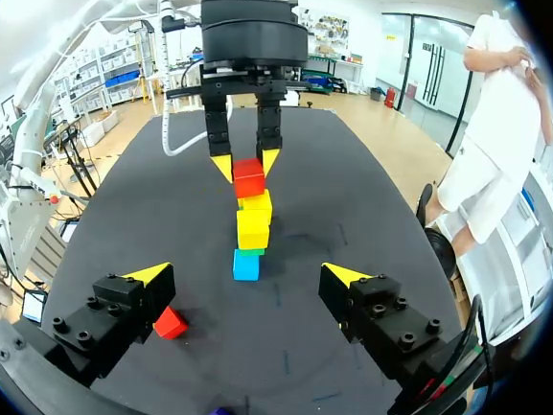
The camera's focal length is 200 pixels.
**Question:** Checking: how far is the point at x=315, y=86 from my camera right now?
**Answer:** around 340.9 centimeters

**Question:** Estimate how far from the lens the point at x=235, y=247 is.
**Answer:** around 27.8 centimeters

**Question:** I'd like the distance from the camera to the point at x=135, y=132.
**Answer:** around 204.6 centimeters

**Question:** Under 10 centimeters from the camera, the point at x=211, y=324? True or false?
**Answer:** false

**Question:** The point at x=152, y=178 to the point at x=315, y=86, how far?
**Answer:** around 395.3 centimeters

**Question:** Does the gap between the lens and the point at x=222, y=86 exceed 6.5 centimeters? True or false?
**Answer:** true

